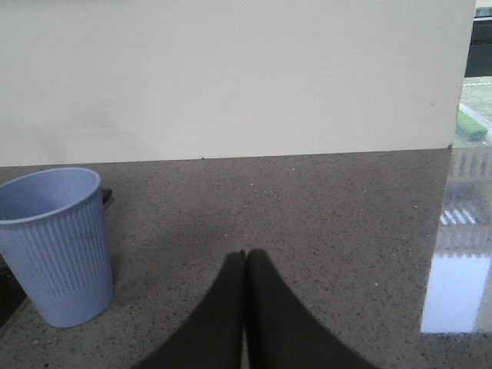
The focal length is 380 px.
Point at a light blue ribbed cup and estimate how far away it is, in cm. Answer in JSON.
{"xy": [54, 234], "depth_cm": 24.9}
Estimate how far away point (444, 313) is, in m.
0.284
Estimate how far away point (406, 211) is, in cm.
41.3
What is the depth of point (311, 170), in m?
0.520
